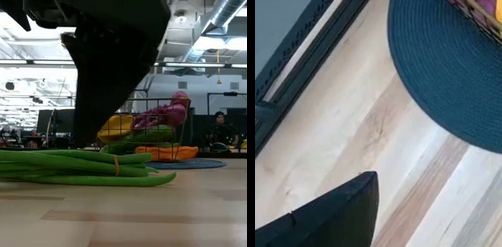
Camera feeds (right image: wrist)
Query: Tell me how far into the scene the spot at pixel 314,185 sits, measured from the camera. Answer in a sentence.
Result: Relative to the camera, the spot at pixel 314,185 sits at a depth of 0.437 m.
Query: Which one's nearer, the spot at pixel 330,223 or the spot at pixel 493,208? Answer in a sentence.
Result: Comparing the spot at pixel 330,223 and the spot at pixel 493,208, the smaller distance from the camera belongs to the spot at pixel 330,223.
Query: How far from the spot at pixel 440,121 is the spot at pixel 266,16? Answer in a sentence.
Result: The actual distance between the spot at pixel 266,16 and the spot at pixel 440,121 is close to 1.423 m.
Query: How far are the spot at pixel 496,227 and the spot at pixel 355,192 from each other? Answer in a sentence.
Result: The estimated distance from the spot at pixel 355,192 to the spot at pixel 496,227 is 0.314 m.
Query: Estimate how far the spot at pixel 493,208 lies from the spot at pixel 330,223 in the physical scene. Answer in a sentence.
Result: The direct distance between the spot at pixel 330,223 and the spot at pixel 493,208 works out to 0.325 m.
